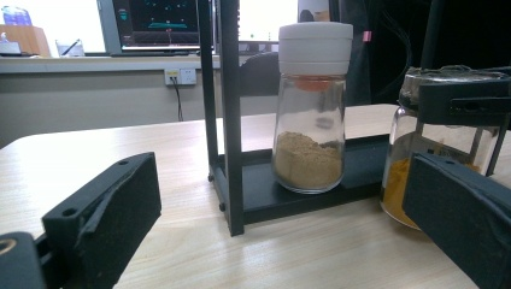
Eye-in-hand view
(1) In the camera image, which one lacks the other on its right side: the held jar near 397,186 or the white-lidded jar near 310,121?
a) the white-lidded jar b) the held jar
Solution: b) the held jar
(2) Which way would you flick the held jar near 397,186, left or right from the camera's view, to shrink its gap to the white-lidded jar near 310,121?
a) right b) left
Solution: b) left
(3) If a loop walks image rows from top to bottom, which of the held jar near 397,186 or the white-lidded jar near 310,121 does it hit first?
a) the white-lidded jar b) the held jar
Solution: a) the white-lidded jar
